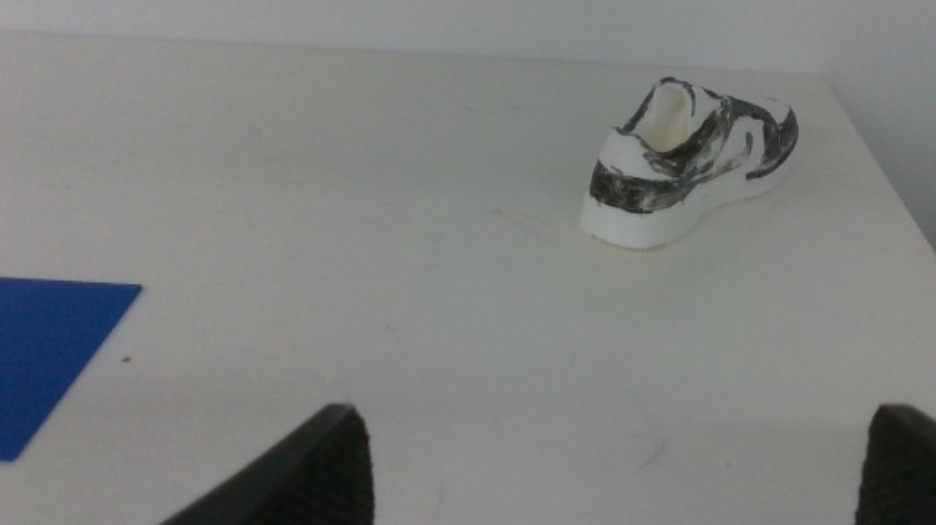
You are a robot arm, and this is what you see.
what's the forward distance to the shoe seen at (x=696, y=156) from the fingertips along the gripper's axis
Tell me briefly. 31.3 cm ahead.
Lateral shift needed to align the end effector with the shoe seen at (x=696, y=156)? Tell me briefly. Maybe 5.4 cm right.
